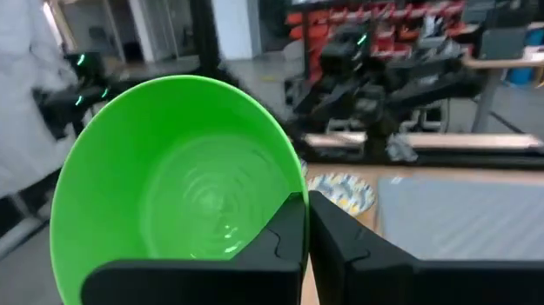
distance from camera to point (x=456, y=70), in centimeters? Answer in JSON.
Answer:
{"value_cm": 62.9}
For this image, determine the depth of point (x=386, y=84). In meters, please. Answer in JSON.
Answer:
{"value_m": 0.550}
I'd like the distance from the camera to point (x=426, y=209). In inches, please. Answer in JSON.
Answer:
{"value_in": 11.5}
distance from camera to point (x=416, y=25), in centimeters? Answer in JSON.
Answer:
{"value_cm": 205.8}
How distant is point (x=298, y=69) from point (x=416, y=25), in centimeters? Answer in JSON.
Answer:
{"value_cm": 111.8}
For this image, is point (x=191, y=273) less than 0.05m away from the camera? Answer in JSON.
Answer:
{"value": true}
